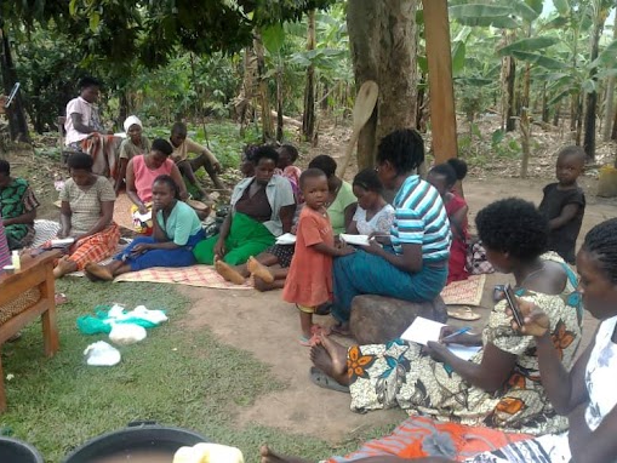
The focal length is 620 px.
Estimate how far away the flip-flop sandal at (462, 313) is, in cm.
442.2
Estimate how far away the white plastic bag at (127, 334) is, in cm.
396.7
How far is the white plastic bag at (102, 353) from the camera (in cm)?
368.6
